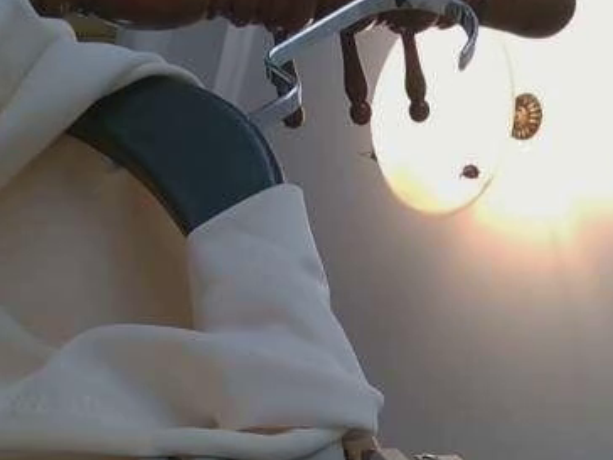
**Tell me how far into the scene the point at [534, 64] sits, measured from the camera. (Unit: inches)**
It's roughly 81.9 in from the lens.

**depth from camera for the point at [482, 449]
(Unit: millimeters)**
It's 2341 mm away.

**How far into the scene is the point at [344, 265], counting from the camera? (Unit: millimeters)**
Approximately 3058 mm.

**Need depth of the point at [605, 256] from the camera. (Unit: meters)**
Its depth is about 1.894 m.

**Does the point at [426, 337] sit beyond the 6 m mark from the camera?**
no

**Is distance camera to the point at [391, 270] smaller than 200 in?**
yes

